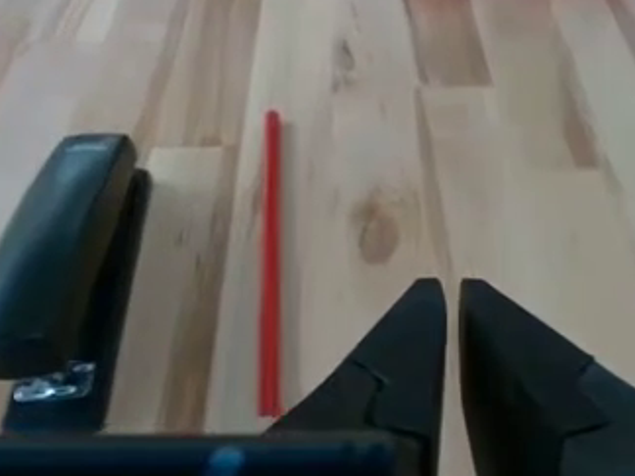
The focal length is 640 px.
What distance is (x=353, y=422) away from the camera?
6.1 cm

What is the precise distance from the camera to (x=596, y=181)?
0.295 metres

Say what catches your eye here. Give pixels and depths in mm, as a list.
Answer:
- black stapler [46,267]: 227 mm
- red pencil [269,253]: 282 mm

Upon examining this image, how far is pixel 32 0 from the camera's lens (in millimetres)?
413

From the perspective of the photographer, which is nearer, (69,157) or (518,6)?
(69,157)

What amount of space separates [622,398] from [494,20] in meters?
0.360

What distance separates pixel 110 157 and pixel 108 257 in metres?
0.041

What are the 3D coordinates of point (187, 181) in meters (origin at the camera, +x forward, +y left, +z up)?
(0.312, 0.061, 0.027)

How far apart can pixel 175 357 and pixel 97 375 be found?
28mm

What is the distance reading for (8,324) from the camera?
0.210 m

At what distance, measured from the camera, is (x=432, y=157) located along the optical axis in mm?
312

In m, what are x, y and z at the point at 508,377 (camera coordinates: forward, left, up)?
(0.071, -0.022, -0.016)

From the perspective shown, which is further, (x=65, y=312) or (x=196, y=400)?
(x=196, y=400)

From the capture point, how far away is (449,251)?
276mm

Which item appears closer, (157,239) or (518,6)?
(157,239)

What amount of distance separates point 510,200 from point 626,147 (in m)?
0.075

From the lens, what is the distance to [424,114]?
0.330m

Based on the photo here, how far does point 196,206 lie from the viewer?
0.302 m
